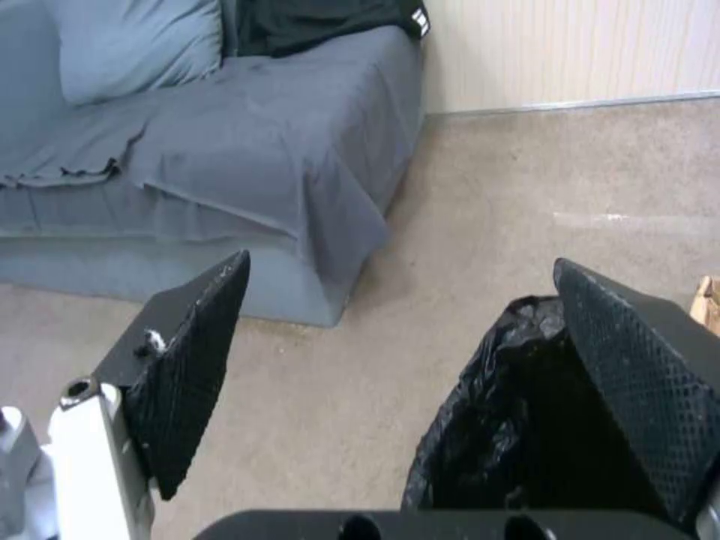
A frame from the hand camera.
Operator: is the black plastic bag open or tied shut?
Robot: It's open at the top.
Operator: How far back is the spot at x=489, y=265 relative to the black bag at x=518, y=421, as seen by the camera?
Robot: 0.453 metres
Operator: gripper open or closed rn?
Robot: Open, fingers wide apart
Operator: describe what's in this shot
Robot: A gripper's two dark fingers are over a concrete-looking floor, with a black plastic bag at lower right and a sofa under a grey cover at upper left.
Operator: how about the spot at x=25, y=28, is it farther than 2 metres from the camera
Yes or no?
Robot: no
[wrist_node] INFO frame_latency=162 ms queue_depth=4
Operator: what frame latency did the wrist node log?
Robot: The logged frame latency was 162 ms.
